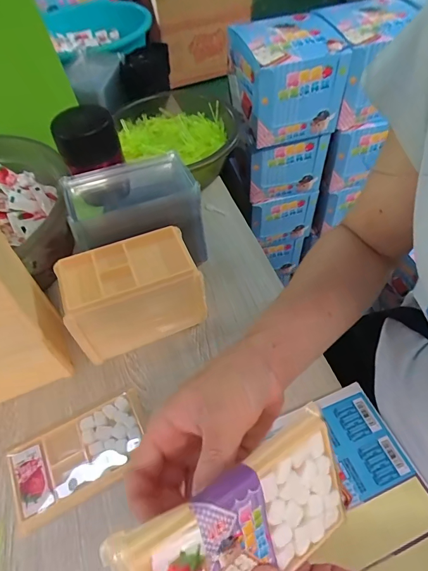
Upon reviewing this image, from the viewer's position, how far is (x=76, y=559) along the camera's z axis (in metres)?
0.318

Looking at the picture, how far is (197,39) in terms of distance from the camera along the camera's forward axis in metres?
2.344

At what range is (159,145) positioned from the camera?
59.3 centimetres

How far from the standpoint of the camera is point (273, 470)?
0.194 meters

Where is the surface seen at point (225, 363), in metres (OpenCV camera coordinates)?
(0.007, 0.053, 0.251)

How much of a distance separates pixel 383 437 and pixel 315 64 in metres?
0.524

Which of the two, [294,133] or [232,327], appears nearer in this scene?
[232,327]

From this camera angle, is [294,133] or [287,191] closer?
[294,133]

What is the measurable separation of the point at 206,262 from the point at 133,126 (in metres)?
0.299

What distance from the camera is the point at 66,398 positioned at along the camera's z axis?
15.91 inches

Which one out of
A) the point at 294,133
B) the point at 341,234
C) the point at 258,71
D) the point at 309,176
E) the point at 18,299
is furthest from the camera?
the point at 309,176

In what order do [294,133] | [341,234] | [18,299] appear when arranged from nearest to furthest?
[18,299] < [341,234] < [294,133]

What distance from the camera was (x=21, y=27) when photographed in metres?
0.404

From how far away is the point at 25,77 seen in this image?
474 mm

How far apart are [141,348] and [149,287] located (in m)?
0.100

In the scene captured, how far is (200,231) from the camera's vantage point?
1.499 ft

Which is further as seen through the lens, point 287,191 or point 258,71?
point 287,191

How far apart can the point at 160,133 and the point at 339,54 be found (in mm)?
302

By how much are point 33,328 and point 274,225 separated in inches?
22.68

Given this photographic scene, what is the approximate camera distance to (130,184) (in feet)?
1.475

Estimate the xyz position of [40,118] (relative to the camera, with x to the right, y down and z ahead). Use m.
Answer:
(-0.261, -0.251, 0.559)

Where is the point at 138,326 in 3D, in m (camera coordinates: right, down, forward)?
(-0.081, 0.045, 0.403)

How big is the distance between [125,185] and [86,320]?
0.583ft
